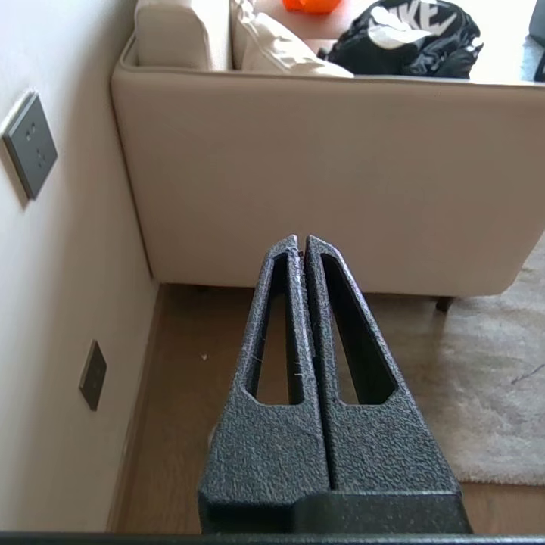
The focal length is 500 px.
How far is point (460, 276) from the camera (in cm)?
111.3
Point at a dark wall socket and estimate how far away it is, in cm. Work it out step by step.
Position in the image: (95, 368)
Endpoints: (87, 402), (100, 348)
Apparent size = √((100 - 87)² + (402 - 348)²) = 56 px
Real size ≈ 8.6 cm
Distance = focal length · real size / apparent size = 500 · 8.6 / 56 = 76.8 cm
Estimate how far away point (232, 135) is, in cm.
83.9
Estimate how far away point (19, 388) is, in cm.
53.0
